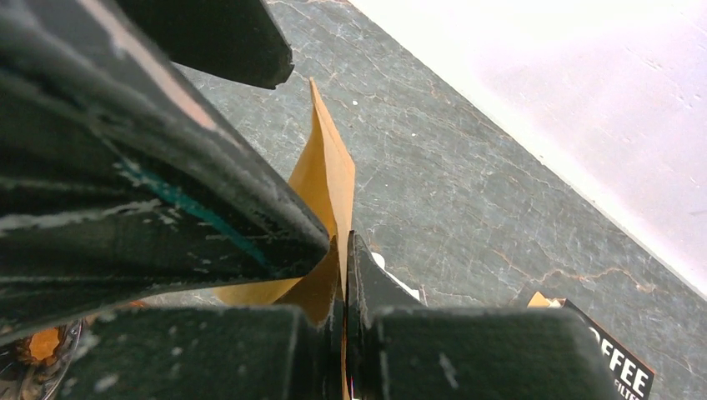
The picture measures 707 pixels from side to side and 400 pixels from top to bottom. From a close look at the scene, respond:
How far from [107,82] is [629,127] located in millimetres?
594

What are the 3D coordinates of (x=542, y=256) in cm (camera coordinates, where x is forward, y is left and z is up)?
(50.3, -26.7, -7.7)

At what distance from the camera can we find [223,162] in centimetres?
4.2

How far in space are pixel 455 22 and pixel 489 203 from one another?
0.278 metres

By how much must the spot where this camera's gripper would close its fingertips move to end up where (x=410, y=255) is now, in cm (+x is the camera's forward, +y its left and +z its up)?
(31.3, -7.7, -5.3)

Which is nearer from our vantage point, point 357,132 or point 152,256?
point 152,256

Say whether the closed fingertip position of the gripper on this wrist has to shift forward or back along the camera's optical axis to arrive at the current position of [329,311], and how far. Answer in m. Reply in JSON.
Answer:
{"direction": "back", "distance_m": 0.076}

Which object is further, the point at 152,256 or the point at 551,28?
the point at 551,28

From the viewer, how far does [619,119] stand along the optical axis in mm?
473

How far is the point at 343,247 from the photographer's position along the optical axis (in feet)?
0.398

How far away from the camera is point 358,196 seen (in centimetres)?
47.7

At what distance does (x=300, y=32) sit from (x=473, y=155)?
1.079 feet

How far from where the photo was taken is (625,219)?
21.62 inches

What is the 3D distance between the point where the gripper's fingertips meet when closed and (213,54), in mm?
85

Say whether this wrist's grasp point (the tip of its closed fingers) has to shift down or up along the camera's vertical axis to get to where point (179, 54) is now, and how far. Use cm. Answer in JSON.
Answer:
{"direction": "up", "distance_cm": 5.6}

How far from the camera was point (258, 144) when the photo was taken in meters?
0.475

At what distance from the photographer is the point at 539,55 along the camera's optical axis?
49.0 centimetres

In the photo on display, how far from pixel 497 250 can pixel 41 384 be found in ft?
1.574

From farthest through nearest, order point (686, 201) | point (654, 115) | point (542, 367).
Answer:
point (686, 201)
point (654, 115)
point (542, 367)

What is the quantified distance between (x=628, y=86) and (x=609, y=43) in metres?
0.060

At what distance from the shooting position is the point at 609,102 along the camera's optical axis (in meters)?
0.469

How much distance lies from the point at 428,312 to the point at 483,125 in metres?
0.585

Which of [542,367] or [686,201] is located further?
[686,201]

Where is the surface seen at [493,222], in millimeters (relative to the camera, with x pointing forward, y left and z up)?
(506, -199, -29)

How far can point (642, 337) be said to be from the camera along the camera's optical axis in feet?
1.600

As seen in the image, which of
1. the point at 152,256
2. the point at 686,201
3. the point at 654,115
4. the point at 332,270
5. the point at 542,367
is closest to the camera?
the point at 542,367

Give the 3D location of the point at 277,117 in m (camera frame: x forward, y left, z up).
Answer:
(0.496, 0.103, 0.115)
